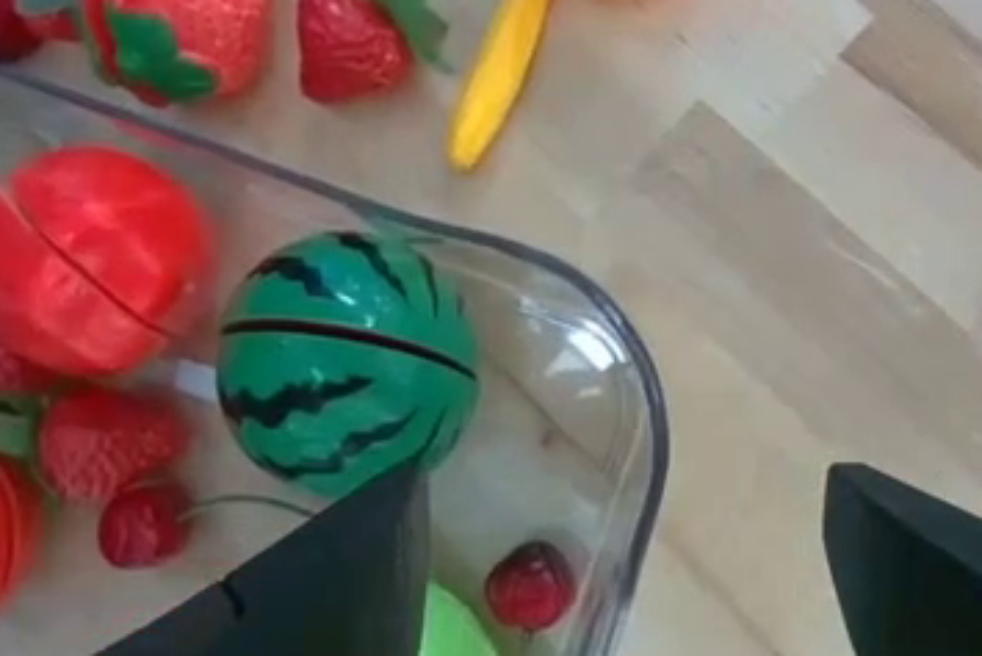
- Left or right of the gripper: the small striped watermelon?
- left
- Robot self-check: advance 5.9 cm in gripper direction; still short of the small striped watermelon?
- yep
